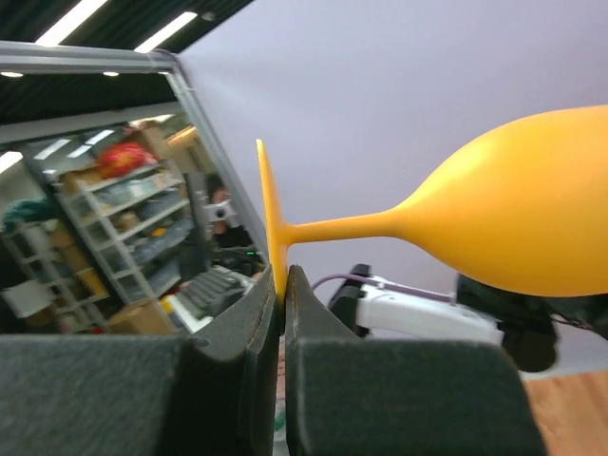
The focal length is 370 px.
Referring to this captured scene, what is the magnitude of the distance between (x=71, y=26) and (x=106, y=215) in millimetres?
2021

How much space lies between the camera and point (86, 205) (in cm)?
402.6

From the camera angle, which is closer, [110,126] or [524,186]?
[524,186]

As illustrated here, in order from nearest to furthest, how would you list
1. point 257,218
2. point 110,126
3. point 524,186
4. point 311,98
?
point 524,186 → point 311,98 → point 257,218 → point 110,126

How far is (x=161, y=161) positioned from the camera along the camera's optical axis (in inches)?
185.81

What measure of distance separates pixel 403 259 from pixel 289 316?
78.6cm

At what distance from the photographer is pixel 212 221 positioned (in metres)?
0.897

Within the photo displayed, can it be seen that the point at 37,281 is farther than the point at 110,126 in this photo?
No

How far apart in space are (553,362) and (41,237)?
480.5 centimetres

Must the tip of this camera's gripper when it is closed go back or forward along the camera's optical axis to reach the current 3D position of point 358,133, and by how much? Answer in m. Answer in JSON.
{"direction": "forward", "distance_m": 0.607}

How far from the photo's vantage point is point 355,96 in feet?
2.396

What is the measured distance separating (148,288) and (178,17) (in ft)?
9.129

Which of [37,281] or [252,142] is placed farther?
[37,281]

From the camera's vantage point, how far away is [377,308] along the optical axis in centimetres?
49.1

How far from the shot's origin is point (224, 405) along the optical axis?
0.166 feet

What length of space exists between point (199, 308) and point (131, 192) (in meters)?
3.845

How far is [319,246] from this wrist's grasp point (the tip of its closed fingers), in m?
0.747

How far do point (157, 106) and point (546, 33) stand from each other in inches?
205.34

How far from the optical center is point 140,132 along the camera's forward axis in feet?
15.154

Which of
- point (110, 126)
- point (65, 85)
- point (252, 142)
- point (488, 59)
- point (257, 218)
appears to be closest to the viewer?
point (488, 59)

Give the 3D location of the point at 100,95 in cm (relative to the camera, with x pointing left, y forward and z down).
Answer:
(228.0, 415.2, -147.5)

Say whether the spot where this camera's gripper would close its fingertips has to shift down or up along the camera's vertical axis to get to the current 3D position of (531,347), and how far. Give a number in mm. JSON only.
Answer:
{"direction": "down", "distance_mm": 122}

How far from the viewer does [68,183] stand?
3.948 metres

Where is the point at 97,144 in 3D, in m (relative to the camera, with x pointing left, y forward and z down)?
(2.422, 4.356, -0.959)

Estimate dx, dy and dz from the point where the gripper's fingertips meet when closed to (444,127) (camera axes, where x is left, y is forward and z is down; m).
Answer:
(-0.280, 0.555, -0.207)

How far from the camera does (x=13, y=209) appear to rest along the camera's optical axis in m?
4.048

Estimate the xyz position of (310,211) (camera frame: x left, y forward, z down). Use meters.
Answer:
(-0.021, 0.857, -0.033)
